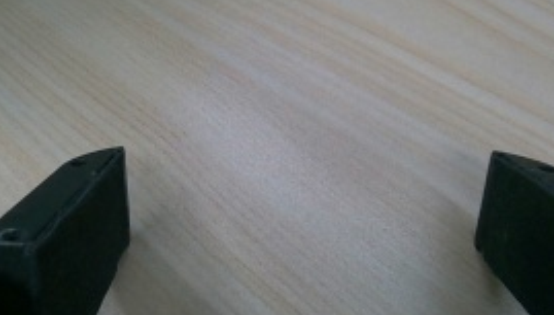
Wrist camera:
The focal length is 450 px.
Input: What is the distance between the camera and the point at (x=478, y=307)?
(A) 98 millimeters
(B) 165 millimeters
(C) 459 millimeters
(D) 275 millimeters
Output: (A)
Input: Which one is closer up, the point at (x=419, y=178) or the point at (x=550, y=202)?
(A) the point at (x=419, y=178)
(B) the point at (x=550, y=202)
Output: (B)
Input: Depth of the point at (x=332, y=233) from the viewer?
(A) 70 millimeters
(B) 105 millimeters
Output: (B)
